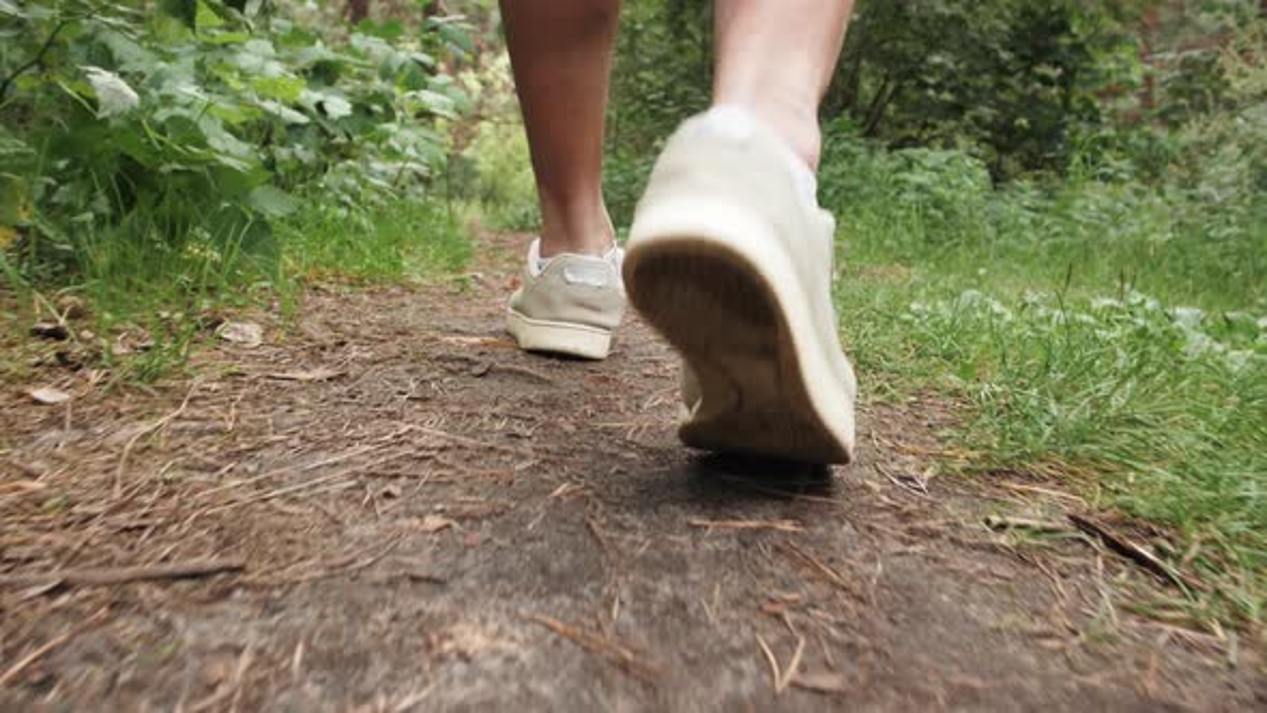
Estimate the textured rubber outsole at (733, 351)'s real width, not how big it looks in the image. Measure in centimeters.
Roughly 9.9 centimetres.

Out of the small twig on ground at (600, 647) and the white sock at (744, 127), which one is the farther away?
The white sock.

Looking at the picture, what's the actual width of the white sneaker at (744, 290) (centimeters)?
Roughly 11.9 centimetres.

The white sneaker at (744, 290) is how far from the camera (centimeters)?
Roughly 61.8 centimetres.

